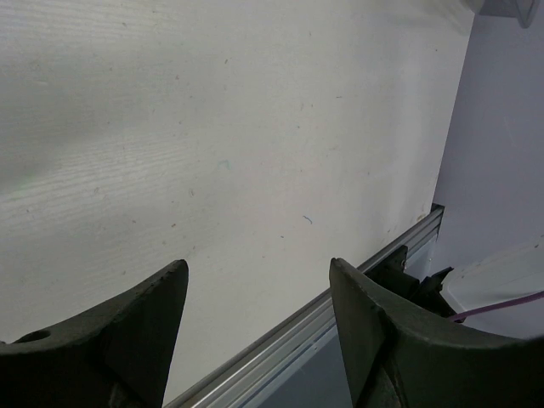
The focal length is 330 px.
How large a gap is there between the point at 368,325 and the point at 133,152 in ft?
0.632

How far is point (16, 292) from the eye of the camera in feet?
0.648

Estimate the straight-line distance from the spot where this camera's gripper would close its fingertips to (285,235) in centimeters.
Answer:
22.8

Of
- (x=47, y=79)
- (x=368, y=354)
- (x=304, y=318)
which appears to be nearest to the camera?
(x=368, y=354)

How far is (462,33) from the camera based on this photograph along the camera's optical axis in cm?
57.2

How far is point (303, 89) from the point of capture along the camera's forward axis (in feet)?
1.066

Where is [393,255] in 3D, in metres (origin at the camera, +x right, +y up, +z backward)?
(0.220, -0.092, -0.625)

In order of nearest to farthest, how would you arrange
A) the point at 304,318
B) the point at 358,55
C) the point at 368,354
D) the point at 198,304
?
the point at 368,354 < the point at 198,304 < the point at 358,55 < the point at 304,318

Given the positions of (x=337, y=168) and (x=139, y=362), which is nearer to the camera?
(x=139, y=362)

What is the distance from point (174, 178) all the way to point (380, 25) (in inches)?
12.04

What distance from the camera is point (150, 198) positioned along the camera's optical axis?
24.3 cm

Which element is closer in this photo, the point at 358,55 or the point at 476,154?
the point at 358,55

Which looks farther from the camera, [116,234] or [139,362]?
[116,234]

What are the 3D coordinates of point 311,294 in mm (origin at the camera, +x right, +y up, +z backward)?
(47, -122, -462)

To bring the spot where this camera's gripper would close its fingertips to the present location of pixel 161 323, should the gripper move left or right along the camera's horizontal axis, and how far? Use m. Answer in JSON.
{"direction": "left", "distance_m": 0.031}

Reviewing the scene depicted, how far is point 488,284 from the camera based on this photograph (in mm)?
446

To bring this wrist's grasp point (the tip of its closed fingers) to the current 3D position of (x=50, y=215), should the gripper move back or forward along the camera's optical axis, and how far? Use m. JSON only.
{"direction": "forward", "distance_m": 0.050}

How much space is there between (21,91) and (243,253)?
21.9 centimetres

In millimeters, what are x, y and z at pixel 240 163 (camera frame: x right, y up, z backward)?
(-33, 38, -296)

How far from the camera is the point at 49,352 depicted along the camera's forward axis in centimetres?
5.6

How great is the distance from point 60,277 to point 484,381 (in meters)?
0.239

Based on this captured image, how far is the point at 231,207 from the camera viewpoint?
0.304 meters

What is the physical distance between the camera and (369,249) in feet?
1.837

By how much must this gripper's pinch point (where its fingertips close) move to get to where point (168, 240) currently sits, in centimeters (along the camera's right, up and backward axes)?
(-7.9, -0.2, -11.7)

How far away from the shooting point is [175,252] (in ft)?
0.895

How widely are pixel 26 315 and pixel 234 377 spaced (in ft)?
0.793

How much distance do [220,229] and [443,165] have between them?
63.5cm
